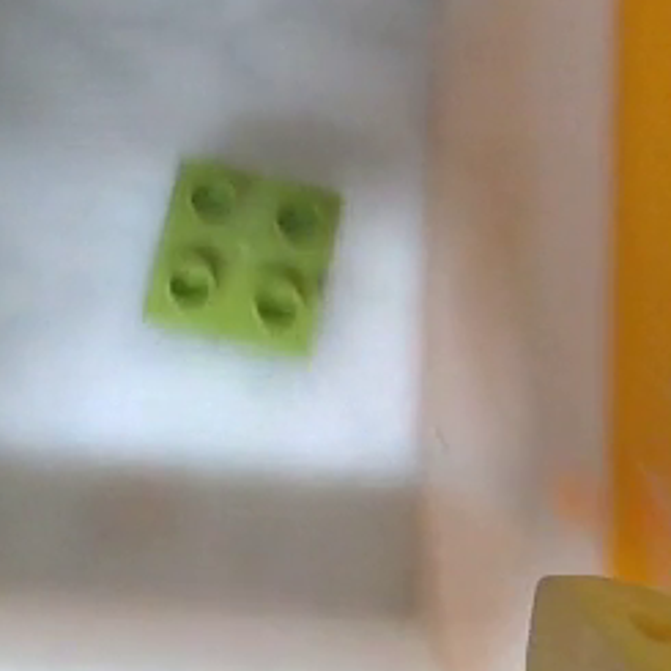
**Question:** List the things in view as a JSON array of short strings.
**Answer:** ["lime green toy brick", "pale surface with raised edges", "orange strip", "yellowish object at the bottom right corner"]

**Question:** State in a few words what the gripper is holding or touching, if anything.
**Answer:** nothing visible

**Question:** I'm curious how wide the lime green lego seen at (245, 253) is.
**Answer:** 3.1 centimeters

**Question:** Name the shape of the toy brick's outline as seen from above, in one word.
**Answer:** square

